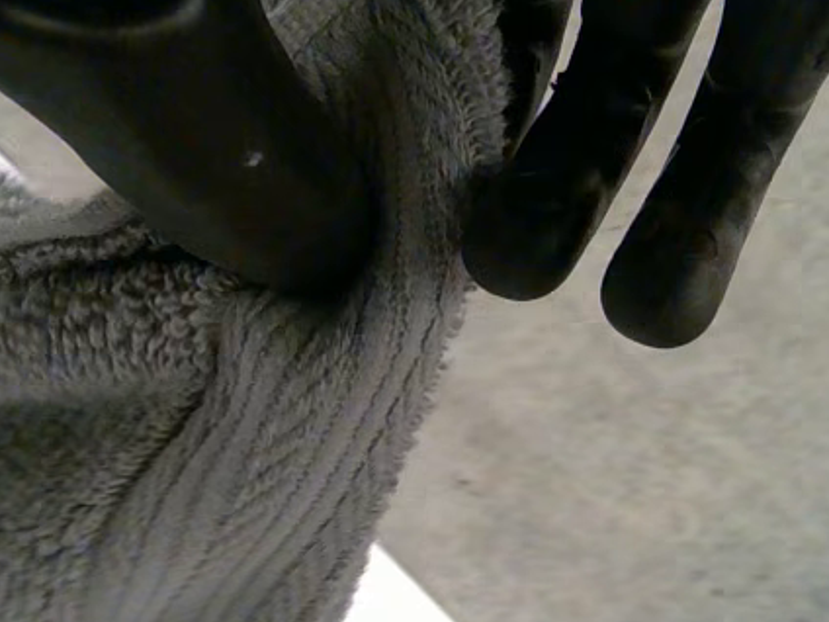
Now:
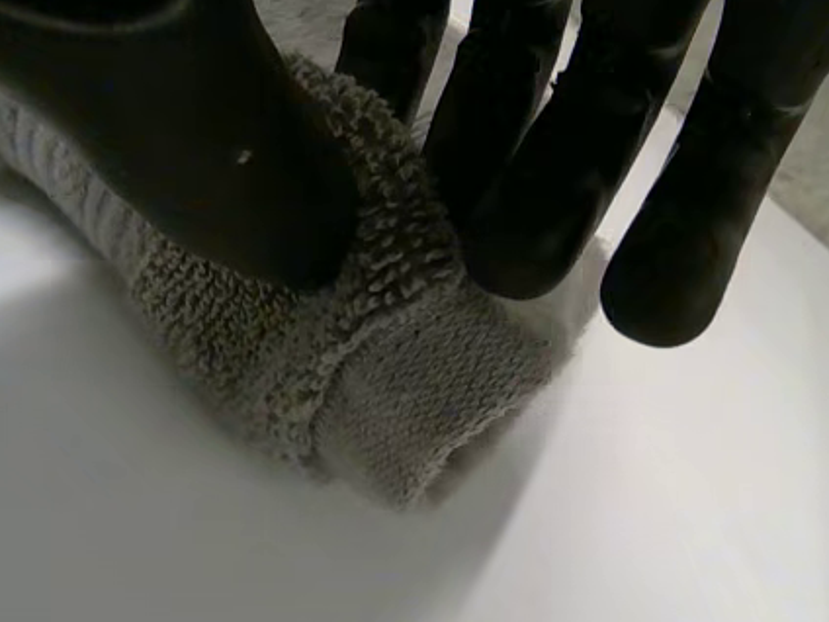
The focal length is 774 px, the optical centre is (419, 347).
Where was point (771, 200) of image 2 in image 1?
[451, 618]
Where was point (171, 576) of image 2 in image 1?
out of view
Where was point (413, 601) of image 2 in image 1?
out of view
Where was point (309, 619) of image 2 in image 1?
out of view
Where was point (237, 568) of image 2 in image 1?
out of view
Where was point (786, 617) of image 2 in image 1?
out of view
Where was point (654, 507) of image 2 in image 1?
out of view
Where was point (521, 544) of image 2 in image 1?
out of view
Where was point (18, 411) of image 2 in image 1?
out of view
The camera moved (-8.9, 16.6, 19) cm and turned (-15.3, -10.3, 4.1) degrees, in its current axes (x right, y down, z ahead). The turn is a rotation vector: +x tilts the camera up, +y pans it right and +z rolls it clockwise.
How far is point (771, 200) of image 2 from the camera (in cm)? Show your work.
Same point in image 1: (451, 618)
Lens distortion: small
Without the rotation = (451, 618) rotated by (15.3, 10.3, -4.1) degrees = (600, 397)
Disparity in y = 397 - 200 = 197 px
Pixels from centre = 397 - 347 = 50 px
Depth = (focal length × move down - pixels from centre × move ahead) / disparity = (774 × 16.6 - 50 × 19) / 197 = (12848.4 - 950) / 197 = 11898.4 / 197 = 60.4 cm
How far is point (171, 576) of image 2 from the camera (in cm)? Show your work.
Same point in image 1: out of view, so can't triangulate
Depth by eye ≈ 11.4 cm
